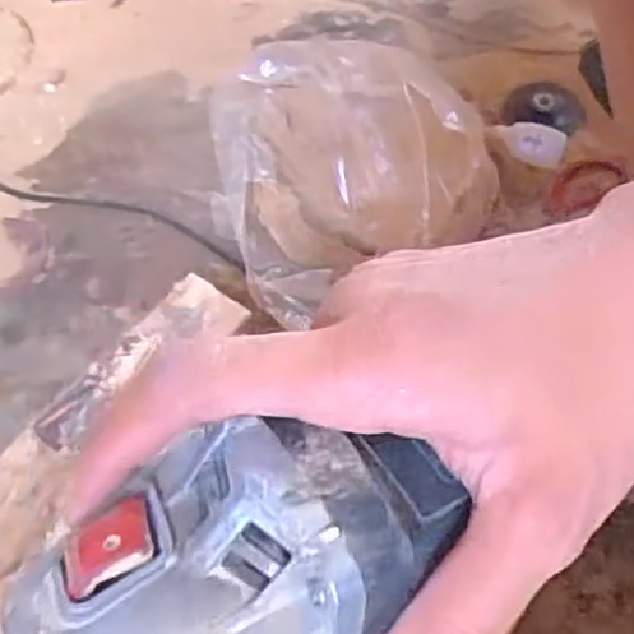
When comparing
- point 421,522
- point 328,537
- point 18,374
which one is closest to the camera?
point 328,537

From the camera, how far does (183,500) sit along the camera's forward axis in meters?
0.207

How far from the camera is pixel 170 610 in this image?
0.633 feet

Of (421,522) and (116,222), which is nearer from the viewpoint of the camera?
(421,522)

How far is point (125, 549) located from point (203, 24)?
915 mm

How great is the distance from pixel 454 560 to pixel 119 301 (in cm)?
69.3

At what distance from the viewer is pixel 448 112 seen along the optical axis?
0.790 metres

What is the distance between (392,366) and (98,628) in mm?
86

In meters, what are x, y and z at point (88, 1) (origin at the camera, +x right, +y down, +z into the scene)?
(-0.284, -0.395, 1.006)

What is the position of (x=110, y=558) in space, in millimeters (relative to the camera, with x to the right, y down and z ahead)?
(-46, 54, 195)

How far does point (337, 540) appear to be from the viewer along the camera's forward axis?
187mm

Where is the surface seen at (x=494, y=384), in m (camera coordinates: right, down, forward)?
(0.044, 0.016, 0.196)

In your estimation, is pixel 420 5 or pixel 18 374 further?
pixel 420 5

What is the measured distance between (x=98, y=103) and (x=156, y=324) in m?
0.459

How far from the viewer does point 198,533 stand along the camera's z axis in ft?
0.650

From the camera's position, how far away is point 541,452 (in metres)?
0.197

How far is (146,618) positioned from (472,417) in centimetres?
8.6

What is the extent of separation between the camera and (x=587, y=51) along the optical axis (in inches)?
35.89

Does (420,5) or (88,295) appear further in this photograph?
(420,5)

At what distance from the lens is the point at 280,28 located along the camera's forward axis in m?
1.005

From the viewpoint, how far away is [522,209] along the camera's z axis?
2.663 feet

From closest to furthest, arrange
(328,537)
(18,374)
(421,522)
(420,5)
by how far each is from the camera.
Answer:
1. (328,537)
2. (421,522)
3. (18,374)
4. (420,5)

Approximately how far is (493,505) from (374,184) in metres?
0.642
